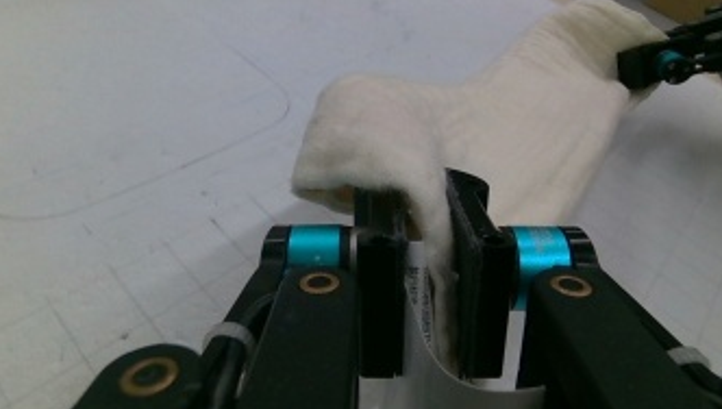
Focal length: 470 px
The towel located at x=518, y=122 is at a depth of 21.1 centimetres.
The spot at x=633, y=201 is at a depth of 24.9 centimetres.
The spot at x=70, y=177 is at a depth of 18.9 centimetres.
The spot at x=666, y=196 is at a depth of 25.8 centimetres.
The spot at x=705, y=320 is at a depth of 20.0 centimetres.
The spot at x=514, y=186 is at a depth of 18.7 centimetres.
